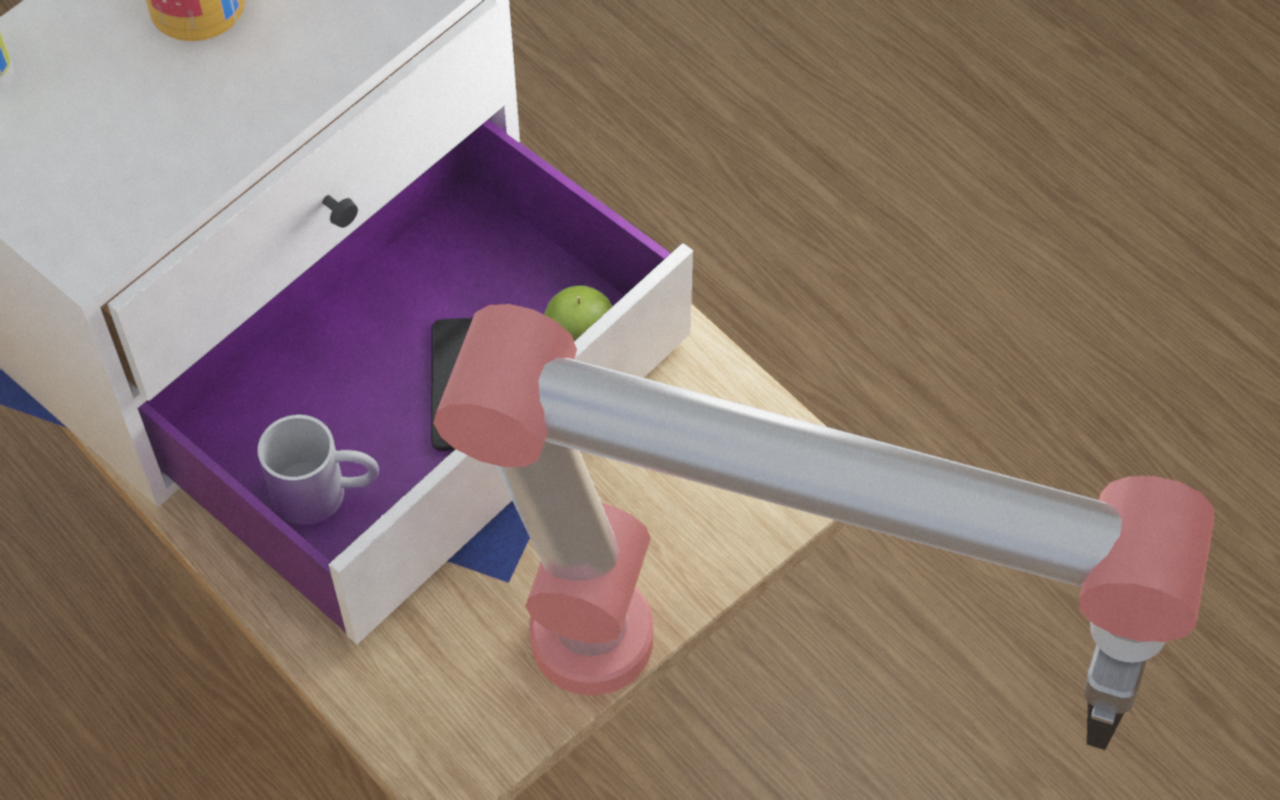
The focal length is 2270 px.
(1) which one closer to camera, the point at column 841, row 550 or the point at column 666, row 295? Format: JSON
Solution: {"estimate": "point at column 666, row 295"}
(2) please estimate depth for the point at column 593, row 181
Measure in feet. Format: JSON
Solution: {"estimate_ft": 10.1}
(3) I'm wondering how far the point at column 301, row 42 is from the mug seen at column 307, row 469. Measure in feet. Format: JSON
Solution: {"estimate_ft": 1.3}
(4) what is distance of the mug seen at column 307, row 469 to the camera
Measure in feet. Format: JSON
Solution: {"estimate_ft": 6.9}
